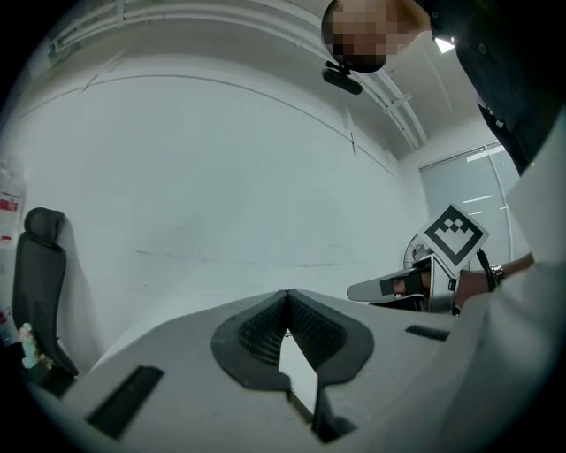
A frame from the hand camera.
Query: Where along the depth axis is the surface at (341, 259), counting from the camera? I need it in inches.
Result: 32.2 inches.
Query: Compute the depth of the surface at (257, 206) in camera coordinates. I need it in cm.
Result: 62.9 centimeters.
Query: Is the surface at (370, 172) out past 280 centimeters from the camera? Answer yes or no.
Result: No.
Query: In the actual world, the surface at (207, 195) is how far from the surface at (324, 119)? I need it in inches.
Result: 46.7 inches.
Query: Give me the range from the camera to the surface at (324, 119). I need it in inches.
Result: 39.4 inches.
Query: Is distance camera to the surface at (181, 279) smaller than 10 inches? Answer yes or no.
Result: No.
